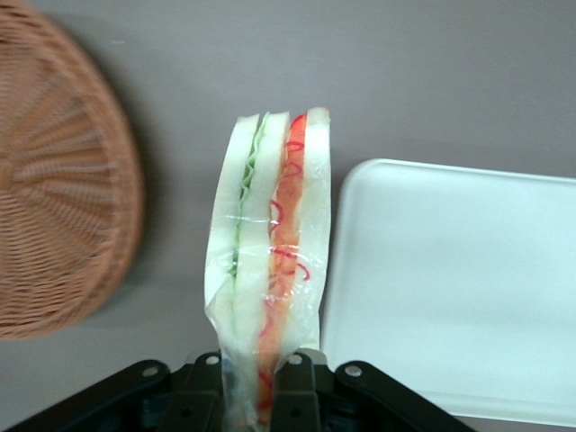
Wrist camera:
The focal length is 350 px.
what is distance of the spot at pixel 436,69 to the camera 295 millimeters
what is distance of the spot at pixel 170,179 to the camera 324 millimeters
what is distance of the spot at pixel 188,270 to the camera 349 millimeters
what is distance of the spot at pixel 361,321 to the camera 360 millimeters
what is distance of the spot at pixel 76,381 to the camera 389 millimeters
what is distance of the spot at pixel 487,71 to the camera 294 millimeters
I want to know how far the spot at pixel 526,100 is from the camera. 299 millimeters
